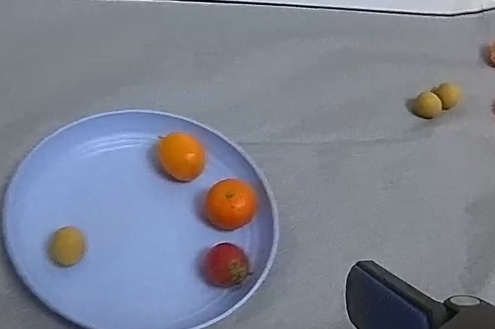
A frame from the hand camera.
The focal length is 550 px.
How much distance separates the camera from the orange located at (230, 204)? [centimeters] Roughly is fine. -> Approx. 39 cm.
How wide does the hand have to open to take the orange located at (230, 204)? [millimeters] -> Approx. 38 mm.
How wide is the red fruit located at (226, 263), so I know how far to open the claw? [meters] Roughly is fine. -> Approx. 0.03 m.
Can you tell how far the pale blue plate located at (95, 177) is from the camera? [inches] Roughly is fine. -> Approx. 17 in.
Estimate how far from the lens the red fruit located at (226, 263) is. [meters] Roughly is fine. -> Approx. 0.36 m.
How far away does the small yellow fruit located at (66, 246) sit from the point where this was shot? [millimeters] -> Approx. 363 mm.
